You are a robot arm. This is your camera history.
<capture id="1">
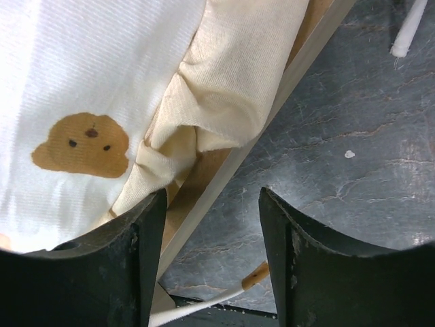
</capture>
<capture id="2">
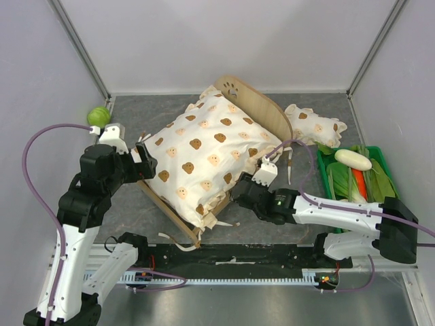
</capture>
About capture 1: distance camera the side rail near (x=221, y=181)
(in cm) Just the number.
14.5

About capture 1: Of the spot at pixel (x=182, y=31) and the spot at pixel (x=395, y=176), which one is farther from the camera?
spot at pixel (x=395, y=176)

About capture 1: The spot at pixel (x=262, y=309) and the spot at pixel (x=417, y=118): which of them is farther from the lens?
spot at pixel (x=262, y=309)

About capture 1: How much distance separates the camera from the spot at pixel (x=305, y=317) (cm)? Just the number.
8.0

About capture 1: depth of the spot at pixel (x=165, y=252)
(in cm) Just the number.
16.2

